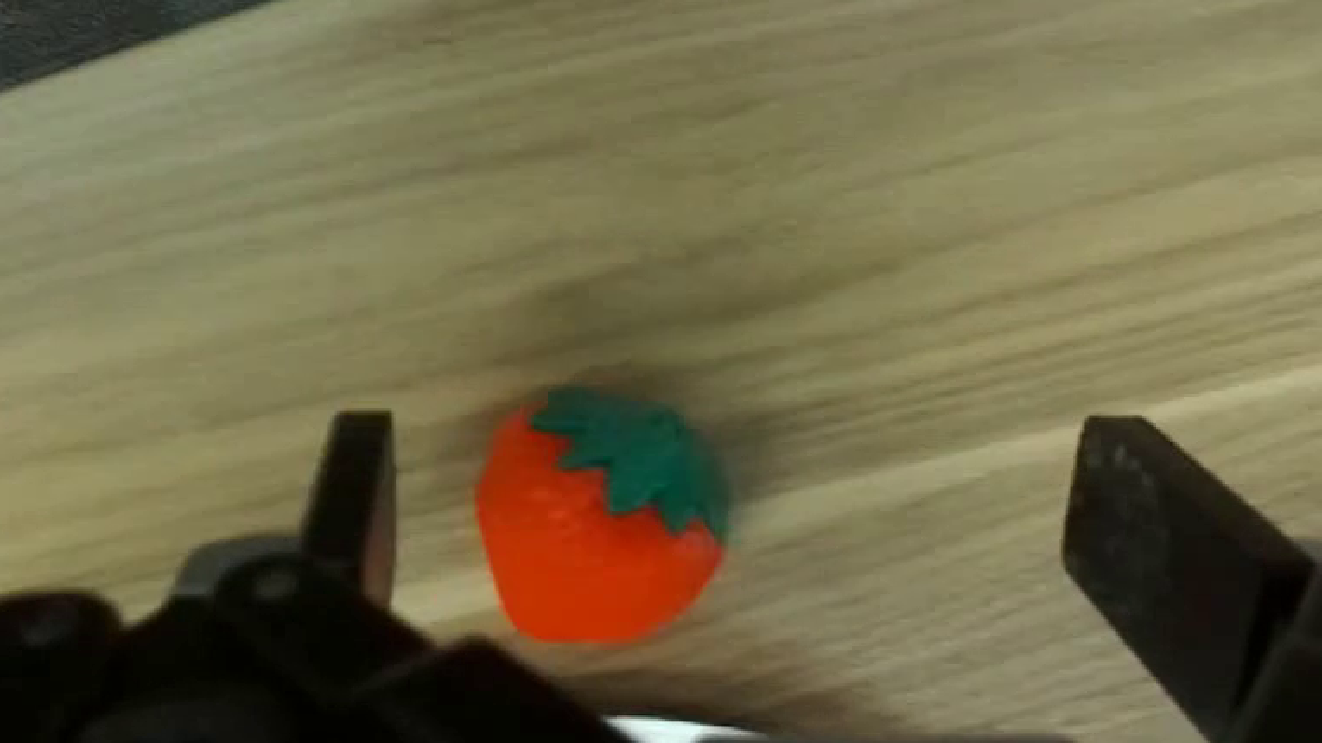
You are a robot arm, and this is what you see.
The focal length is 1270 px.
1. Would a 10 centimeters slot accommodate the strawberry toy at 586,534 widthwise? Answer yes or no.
Yes.
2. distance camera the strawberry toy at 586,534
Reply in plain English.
The strawberry toy at 586,534 sits 8.4 inches from the camera.
